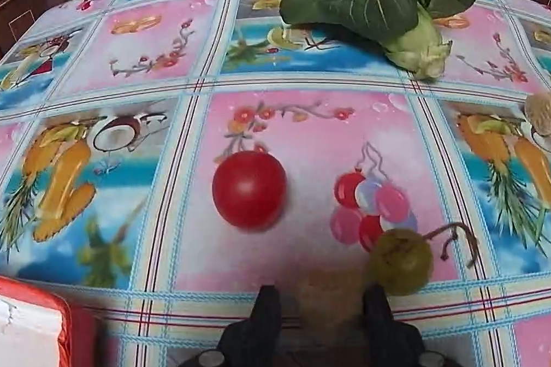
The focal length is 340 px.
Q: Is the green fruit located at (x=402, y=263) located up or down from the red tomato located at (x=250, y=179), as seen in the picture?
(1) down
(2) up
A: (1) down
Q: Does the green fruit located at (x=402, y=263) come in narrower than 4 centimetres?
(1) Yes
(2) No
A: (1) Yes
Q: To put the green fruit located at (x=402, y=263) where the red tomato located at (x=250, y=179) is, should it go right or left in the photo?
(1) right
(2) left
A: (2) left
Q: If the fingers spread to 1 centimetre, is the red tomato located at (x=250, y=179) too wide for them?
(1) No
(2) Yes
A: (2) Yes
